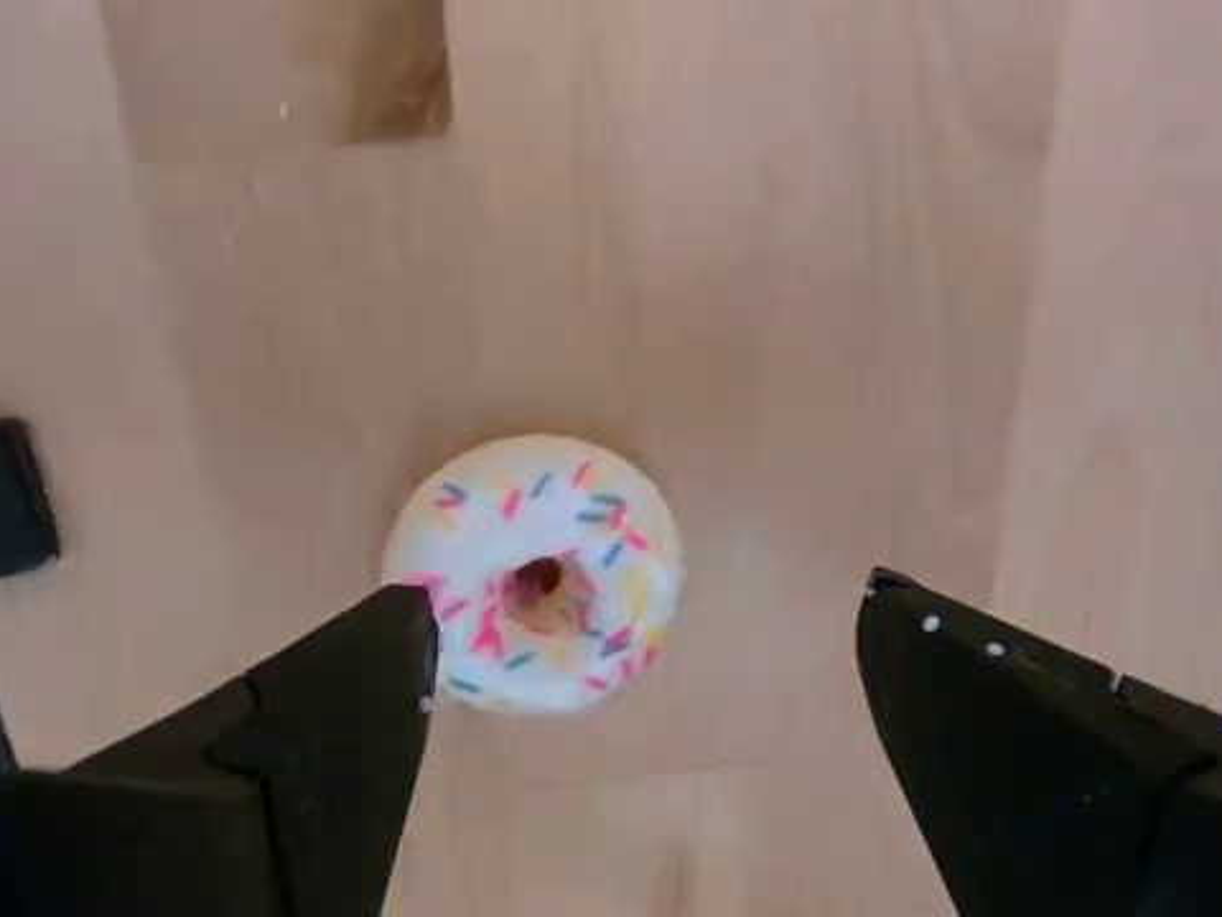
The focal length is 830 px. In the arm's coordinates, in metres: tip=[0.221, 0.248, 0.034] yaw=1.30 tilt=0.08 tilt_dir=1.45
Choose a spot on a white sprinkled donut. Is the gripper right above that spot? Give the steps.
White sprinkled donut: pixel (533, 574)
Where the gripper would land: (633, 552)
Offset right in the image: about -0.015 m
Offset up in the image: about -0.006 m
Image right, in the arm's axes = (cos(yaw), sin(yaw)) = (cos(1.30), sin(1.30)) = (0.267, 0.964)
Image up, in the arm's axes = (-sin(yaw), cos(yaw)) = (-0.964, 0.267)
Move = offset right * image right + offset up * image up = -0.015 * (0.267, 0.964) + (-0.006) * (-0.964, 0.267) = (0.002, -0.016) m
Target = tip + move = (0.221, 0.248) + (0.002, -0.016) = (0.223, 0.232) m
Distance to move = sqrt(0.002^2 + (-0.016)^2) = 0.016 m
Lined up (within 0.02 m)? 0.016 < 0.02, so yes
